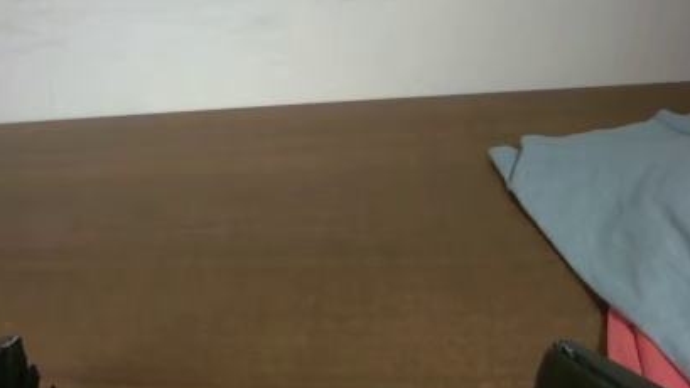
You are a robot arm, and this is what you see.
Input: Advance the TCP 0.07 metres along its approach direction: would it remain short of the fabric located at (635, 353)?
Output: Yes.
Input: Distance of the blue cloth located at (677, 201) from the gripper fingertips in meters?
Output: 0.381 metres.
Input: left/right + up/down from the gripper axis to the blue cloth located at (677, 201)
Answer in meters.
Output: 0.265 metres right / 0.104 metres down.
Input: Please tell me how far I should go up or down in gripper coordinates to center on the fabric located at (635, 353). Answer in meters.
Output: 0.132 metres down.
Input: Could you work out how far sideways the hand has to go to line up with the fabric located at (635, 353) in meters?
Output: 0.179 metres right.
